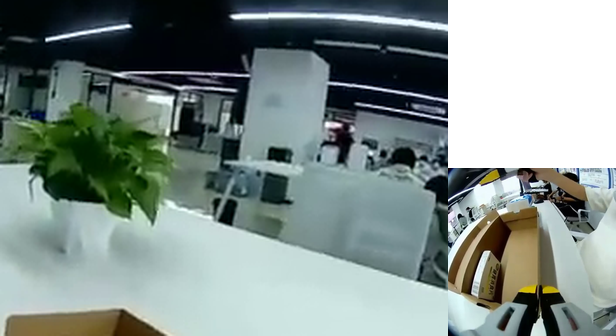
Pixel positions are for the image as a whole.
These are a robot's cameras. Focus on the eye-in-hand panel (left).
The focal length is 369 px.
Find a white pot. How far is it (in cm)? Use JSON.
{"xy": [84, 230], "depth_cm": 75.4}
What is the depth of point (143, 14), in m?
4.262
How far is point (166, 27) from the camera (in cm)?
459.7
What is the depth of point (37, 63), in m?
5.047
